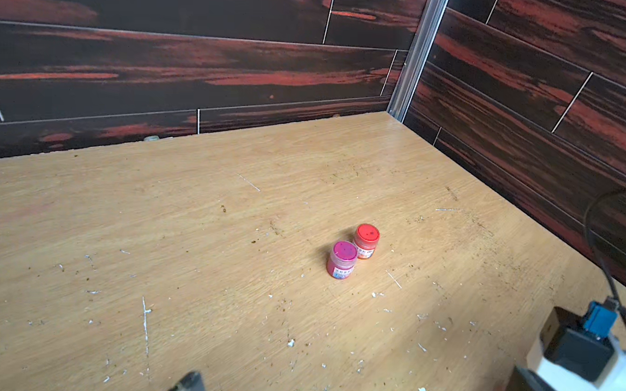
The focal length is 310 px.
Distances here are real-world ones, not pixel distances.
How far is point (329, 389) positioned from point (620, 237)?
23.09 inches

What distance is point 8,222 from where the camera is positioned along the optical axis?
1.201ft

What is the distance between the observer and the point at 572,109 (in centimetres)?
52.0

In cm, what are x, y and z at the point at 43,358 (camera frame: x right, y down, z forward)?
(-21.2, 12.3, 27.6)

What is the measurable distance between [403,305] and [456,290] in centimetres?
9.2

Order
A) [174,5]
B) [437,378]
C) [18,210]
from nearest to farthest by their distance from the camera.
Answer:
[437,378] → [18,210] → [174,5]

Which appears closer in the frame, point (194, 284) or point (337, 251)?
point (194, 284)

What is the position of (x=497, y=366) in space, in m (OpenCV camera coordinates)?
(0.215, 0.187, 0.331)

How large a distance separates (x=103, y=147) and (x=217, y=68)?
194 millimetres

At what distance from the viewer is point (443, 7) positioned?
0.678 m

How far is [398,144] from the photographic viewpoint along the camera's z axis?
695 millimetres

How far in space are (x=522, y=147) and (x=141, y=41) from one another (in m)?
0.680

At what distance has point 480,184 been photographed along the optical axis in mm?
640

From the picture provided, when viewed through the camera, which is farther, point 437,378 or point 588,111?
point 588,111

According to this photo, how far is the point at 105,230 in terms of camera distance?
379 millimetres

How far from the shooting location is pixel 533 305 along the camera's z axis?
0.411m

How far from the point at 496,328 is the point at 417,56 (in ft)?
1.980

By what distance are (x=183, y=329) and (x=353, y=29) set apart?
1.850 ft

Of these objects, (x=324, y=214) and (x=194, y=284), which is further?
(x=324, y=214)

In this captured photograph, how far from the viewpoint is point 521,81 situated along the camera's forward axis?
582 millimetres

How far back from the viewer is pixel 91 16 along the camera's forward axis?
406 millimetres

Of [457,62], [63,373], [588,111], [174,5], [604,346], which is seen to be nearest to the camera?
[604,346]

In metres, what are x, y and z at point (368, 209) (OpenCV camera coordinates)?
(0.093, 0.023, 0.498)
